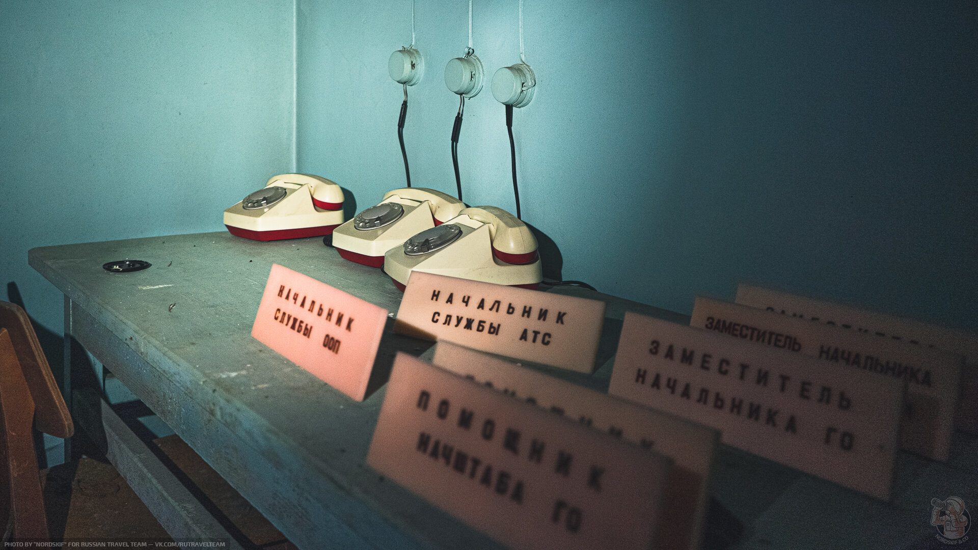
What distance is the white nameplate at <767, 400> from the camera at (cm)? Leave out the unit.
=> 52.1
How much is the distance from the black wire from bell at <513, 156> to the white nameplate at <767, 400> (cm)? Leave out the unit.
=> 60.1
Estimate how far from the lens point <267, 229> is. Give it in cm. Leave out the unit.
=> 110.8
